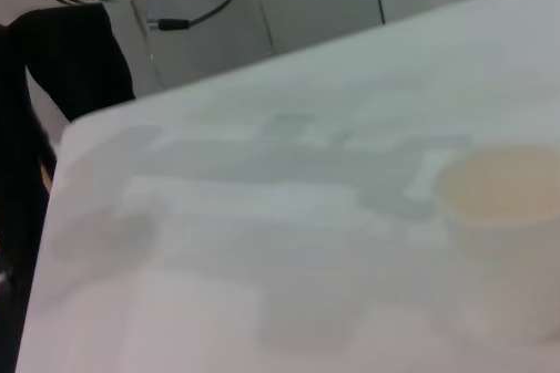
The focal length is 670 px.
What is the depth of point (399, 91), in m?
0.641
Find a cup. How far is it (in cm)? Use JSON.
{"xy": [510, 198], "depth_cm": 37.2}
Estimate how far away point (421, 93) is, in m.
0.627
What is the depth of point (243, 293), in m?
0.430
